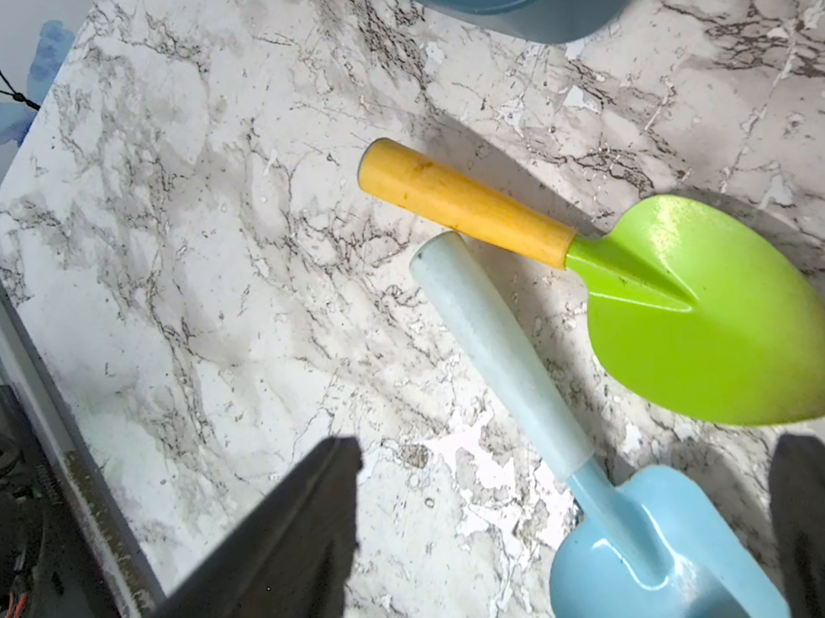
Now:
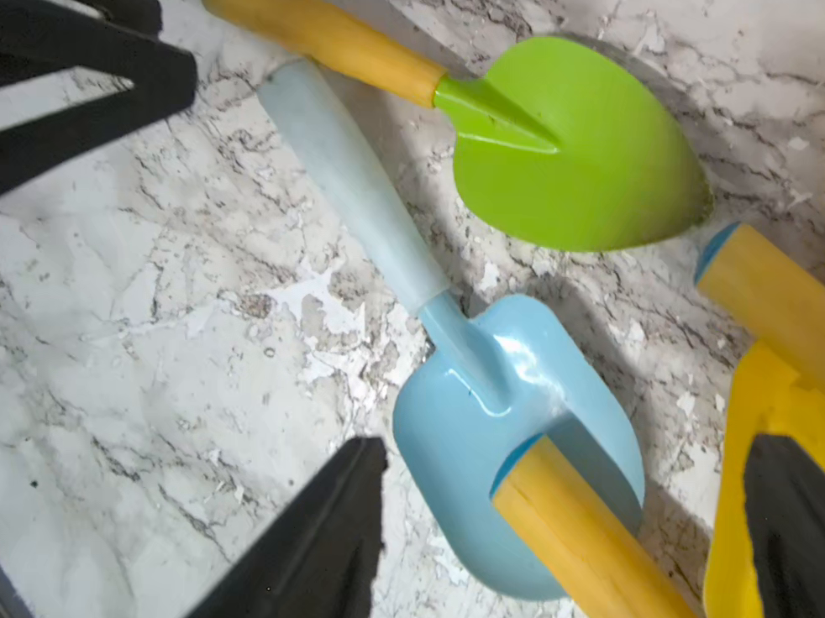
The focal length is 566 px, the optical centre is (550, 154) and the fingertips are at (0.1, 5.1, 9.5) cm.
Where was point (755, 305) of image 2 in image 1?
out of view
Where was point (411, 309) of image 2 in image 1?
[559, 474]
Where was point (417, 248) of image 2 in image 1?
[560, 415]
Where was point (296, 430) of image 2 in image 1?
[457, 583]
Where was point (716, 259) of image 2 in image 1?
out of view
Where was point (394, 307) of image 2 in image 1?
[541, 465]
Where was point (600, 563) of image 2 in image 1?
out of view
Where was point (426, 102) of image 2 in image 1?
[558, 264]
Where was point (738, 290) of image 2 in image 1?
out of view
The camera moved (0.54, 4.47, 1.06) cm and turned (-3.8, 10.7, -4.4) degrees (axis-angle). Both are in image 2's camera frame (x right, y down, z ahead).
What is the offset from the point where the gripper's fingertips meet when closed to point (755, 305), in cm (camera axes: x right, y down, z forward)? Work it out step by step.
Match in image 1: out of view, so can't triangulate
Estimated depth ≈ 16.8 cm
Right of the camera ≈ 6.1 cm
Down from the camera ≈ 4.2 cm
From the fingertips = (right, down, depth) − fingertips = (6.1, 4.2, 16.8) − (0.1, 5.1, 9.5) = (6.0, -0.9, 7.3) cm
Between the fingers? no
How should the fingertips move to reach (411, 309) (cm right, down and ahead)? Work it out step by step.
Match in image 1: (559, 474)
Lens distortion: small, but non-square pixels can throw off triangulation
Estimated depth ≈ 20.3 cm
Right of the camera ≈ -5.0 cm
Down from the camera ≈ 5.2 cm
From the fingertips = (right, down, depth) − fingertips = (-5.0, 5.2, 20.3) − (0.1, 5.1, 9.5) = (-5.1, 0.1, 10.8) cm
Between the fingers? no
